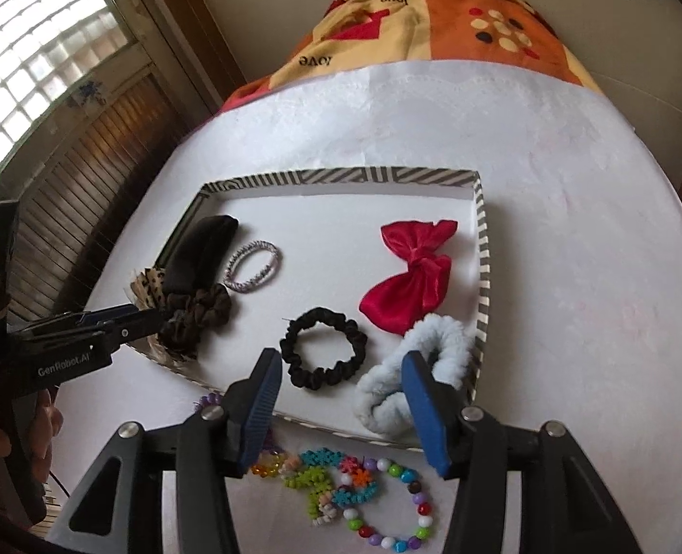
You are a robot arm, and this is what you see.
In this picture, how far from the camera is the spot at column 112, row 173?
Somewhere near 45.9 cm.
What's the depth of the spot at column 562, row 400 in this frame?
About 15.0 cm from the camera.
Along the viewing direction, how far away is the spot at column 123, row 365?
Close to 27.1 cm.
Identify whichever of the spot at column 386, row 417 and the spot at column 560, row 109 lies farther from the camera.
The spot at column 560, row 109 is further.
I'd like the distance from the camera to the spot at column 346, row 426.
Close to 18.7 cm.
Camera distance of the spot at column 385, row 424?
14.5 cm from the camera.
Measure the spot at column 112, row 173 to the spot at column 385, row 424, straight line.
I'd say 67.4 cm.
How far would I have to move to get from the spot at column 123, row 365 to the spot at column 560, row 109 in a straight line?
Somewhere around 62.3 cm.
